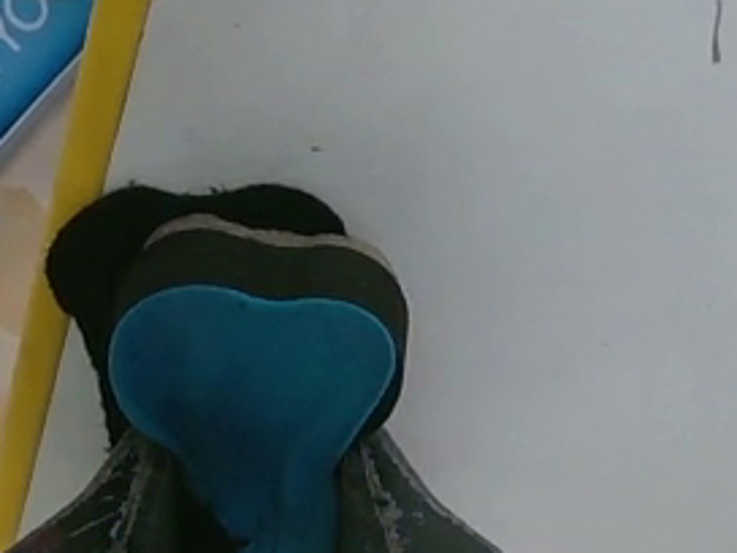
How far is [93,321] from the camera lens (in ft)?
0.445

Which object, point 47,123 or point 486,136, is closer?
point 486,136

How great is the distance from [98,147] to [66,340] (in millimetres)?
31

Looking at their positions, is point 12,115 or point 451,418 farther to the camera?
point 12,115

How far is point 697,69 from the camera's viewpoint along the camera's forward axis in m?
0.134

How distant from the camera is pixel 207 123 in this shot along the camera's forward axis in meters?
0.132

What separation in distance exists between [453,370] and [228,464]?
0.044 m

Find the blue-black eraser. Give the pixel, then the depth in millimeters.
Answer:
[250,356], 120 millimeters

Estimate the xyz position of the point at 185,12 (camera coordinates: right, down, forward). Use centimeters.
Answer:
(-2.2, -3.1, 12.4)

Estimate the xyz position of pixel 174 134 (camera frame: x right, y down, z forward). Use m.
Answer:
(-0.024, -0.018, 0.132)

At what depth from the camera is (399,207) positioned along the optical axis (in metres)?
0.141

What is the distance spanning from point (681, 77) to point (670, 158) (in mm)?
11

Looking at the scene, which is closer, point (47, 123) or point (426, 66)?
point (426, 66)

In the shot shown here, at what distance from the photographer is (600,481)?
17.2 cm

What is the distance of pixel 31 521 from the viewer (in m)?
0.165

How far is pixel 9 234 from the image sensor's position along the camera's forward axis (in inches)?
8.80

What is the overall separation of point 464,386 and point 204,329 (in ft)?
0.172

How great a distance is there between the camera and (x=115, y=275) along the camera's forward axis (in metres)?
0.134
